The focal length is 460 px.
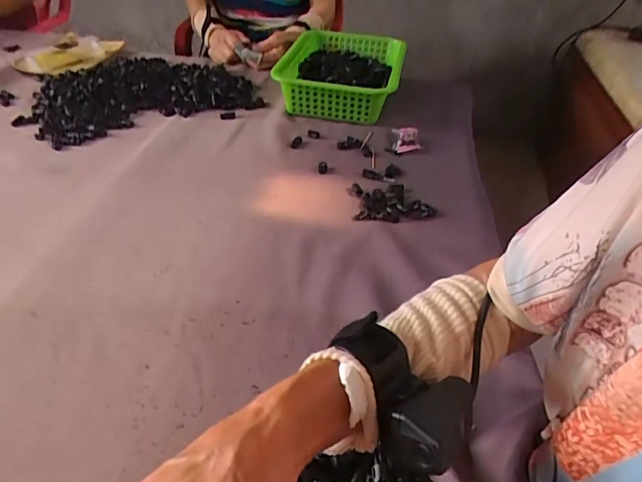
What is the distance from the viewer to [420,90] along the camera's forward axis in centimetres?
114.9

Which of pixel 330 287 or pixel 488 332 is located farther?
pixel 330 287

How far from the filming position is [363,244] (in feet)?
1.858

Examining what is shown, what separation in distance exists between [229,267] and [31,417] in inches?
9.34

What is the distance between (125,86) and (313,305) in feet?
2.083

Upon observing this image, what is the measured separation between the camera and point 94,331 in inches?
17.95

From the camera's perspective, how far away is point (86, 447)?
0.369m

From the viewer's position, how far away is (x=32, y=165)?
2.206ft

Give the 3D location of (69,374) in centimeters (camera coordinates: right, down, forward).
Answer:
(-22.9, 12.2, 41.6)

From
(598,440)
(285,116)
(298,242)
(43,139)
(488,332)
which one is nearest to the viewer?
(598,440)

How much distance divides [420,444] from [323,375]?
60mm

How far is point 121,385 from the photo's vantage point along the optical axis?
41.6 cm

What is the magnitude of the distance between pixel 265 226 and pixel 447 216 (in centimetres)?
24.9

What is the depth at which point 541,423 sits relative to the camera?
371 millimetres

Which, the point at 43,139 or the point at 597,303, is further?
the point at 43,139

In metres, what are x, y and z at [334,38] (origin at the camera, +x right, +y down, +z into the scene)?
(0.030, -0.445, 1.005)

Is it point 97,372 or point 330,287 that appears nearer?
point 97,372

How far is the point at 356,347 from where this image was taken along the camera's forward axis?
10.47 inches

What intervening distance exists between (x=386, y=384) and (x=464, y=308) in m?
0.091

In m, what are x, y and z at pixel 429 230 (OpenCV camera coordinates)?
(0.143, -0.014, 0.606)

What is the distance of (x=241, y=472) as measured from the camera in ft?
0.631

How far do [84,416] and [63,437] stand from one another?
22 mm

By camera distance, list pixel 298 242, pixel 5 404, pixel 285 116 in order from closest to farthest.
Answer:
1. pixel 5 404
2. pixel 298 242
3. pixel 285 116
